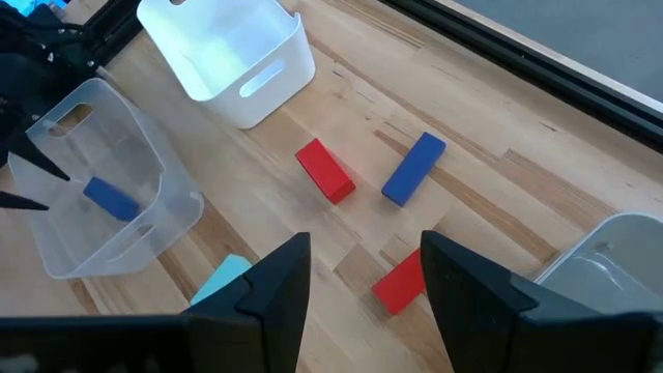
1. Hey, can you tell whether the gripper is left or right of the blue bar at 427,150 in this picture?
Left.
2. Which sideways direction should the gripper take to stay clear of the red block at 329,177?
Right.
